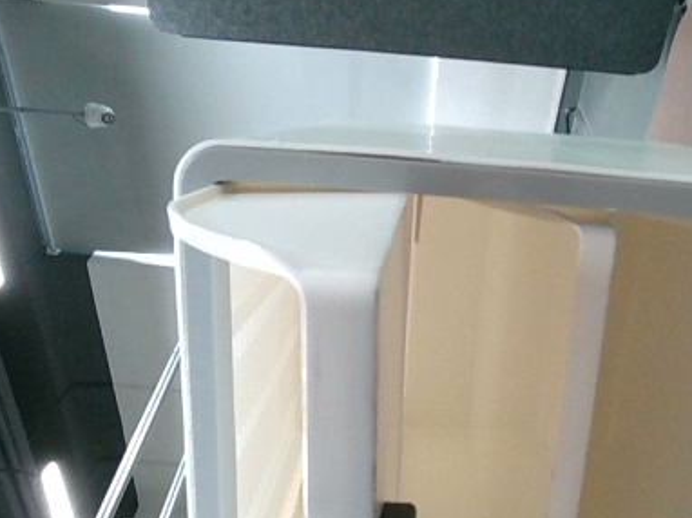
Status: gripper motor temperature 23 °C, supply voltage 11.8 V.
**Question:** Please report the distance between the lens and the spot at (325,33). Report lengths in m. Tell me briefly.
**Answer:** Maybe 2.767m.

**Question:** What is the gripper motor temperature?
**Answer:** The gripper motor temperature is 23 °C.

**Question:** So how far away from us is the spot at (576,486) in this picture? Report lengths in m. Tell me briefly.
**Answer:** Around 0.247m.

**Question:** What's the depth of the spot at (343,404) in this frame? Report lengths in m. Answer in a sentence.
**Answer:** The camera is 0.117m from the spot at (343,404).

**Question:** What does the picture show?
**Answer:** A sideways indoor view of white furniture with rounded edges and beige inner surfaces, with grey surfaces and bright lights behind it.

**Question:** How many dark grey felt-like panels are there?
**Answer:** Just one.

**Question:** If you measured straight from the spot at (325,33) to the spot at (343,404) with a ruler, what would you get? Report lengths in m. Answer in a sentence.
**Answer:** My estimate is 2.795m.

